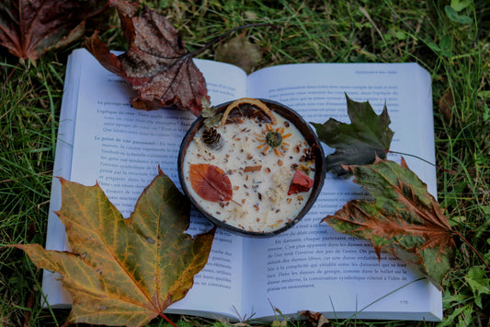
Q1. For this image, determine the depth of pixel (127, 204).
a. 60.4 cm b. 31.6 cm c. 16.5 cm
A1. a

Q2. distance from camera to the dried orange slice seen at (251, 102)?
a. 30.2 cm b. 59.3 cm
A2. b

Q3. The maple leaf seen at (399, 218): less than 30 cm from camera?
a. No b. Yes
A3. a

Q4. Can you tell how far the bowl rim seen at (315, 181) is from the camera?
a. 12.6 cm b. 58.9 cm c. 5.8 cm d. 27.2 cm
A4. b

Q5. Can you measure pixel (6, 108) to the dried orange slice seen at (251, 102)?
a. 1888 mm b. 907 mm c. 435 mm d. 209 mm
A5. d

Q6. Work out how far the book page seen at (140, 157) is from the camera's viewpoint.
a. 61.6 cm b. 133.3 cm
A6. a

